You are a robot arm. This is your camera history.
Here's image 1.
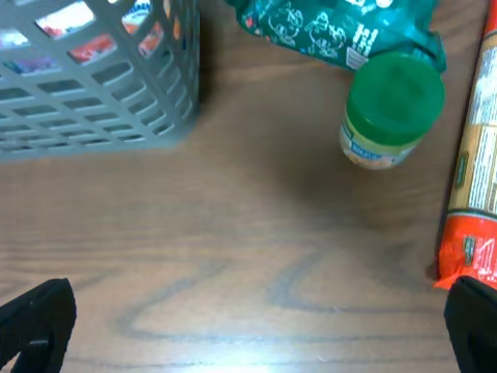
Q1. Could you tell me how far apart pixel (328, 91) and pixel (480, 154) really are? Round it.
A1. About 0.15 metres apart.

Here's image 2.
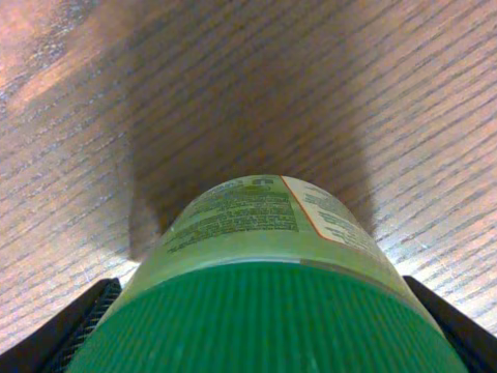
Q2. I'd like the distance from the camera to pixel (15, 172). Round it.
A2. Somewhere near 0.11 metres.

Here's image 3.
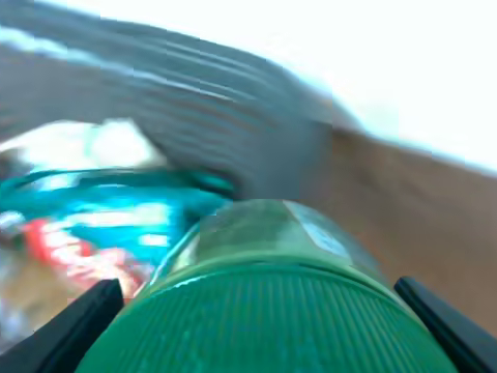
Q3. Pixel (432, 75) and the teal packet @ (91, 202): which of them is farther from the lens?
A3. Pixel (432, 75) is the farther one.

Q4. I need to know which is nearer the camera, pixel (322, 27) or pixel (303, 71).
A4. Pixel (322, 27) is nearer the lens.

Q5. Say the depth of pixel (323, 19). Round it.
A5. Somewhere near 0.40 metres.

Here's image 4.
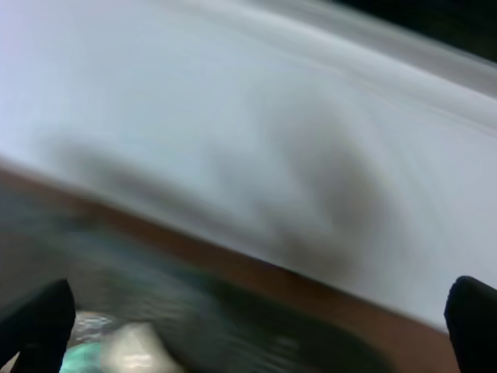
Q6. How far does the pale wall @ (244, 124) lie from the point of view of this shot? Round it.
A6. Roughly 0.30 metres.

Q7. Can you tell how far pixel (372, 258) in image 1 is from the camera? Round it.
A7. I'd say 0.28 metres.

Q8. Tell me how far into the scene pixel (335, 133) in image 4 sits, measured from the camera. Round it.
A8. It's 0.28 metres away.

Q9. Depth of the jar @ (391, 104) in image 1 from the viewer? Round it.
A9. It's 0.23 metres away.

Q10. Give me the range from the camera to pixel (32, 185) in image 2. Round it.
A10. I'd say 0.11 metres.

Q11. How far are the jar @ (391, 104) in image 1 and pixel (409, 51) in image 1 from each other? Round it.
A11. Just about 0.07 metres.

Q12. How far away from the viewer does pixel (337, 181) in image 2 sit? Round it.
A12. Looks like 0.11 metres.

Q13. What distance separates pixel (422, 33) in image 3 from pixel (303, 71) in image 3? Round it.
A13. Roughly 0.16 metres in a straight line.

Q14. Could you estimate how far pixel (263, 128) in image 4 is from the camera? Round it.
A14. Maybe 0.29 metres.

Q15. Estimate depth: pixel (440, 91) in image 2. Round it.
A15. Roughly 0.10 metres from the viewpoint.

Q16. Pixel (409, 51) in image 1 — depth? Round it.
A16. It's about 0.26 metres away.

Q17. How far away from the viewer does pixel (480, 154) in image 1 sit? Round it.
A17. Close to 0.27 metres.

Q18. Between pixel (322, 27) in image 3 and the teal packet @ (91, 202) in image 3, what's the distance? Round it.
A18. About 0.34 metres apart.

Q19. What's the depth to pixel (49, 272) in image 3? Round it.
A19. The depth is 0.36 metres.

